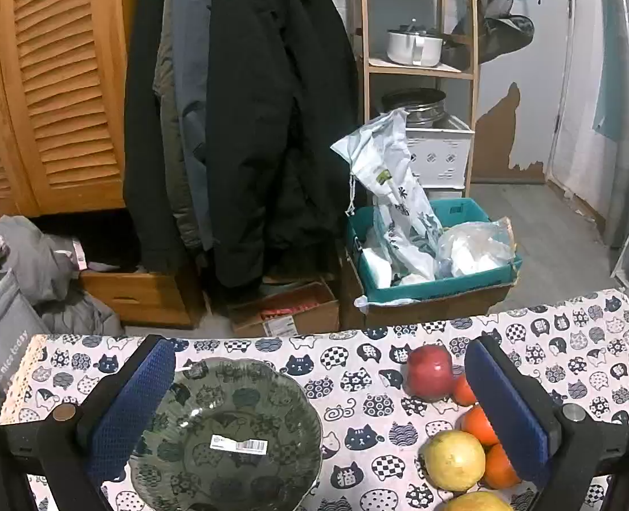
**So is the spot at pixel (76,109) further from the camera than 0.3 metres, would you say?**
yes

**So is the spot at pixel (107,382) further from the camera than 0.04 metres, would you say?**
yes

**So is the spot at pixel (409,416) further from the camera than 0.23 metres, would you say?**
yes

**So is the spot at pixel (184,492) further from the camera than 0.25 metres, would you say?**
yes

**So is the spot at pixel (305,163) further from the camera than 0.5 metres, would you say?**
yes

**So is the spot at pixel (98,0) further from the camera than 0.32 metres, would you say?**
yes

